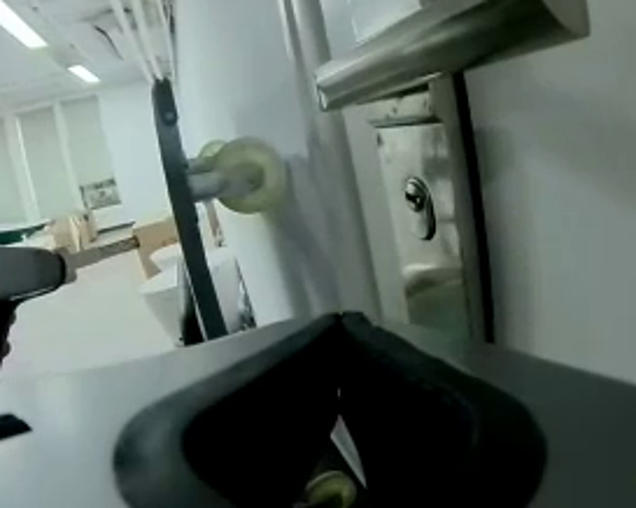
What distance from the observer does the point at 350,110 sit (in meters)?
0.244

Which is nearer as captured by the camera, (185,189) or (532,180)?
(532,180)

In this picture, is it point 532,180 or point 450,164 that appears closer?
point 532,180

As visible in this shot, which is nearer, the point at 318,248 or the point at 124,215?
the point at 318,248

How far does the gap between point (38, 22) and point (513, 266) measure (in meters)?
4.054

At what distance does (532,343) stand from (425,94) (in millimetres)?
142

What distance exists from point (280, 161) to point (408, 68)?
18.41 inches

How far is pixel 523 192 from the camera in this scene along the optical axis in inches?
5.61

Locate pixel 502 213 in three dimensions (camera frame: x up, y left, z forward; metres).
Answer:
(0.016, -0.089, 0.159)

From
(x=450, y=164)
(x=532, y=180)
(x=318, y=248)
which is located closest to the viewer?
(x=532, y=180)

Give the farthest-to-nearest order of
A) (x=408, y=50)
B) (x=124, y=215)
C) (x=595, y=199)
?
1. (x=124, y=215)
2. (x=595, y=199)
3. (x=408, y=50)

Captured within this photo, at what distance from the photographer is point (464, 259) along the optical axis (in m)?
0.182

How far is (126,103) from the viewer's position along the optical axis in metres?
4.889

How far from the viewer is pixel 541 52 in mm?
104

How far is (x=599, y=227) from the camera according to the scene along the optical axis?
0.378ft

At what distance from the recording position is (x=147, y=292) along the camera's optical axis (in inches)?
84.12

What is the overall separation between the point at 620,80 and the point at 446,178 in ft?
0.304

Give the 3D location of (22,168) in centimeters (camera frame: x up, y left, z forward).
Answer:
(101.3, 468.1, 462.5)

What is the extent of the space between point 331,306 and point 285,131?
28.2 centimetres

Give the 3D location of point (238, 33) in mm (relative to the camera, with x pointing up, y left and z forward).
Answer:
(422, 166, 594)

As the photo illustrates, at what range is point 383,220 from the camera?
0.261 m

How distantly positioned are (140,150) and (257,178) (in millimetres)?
5534

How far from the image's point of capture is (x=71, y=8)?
2.347 m
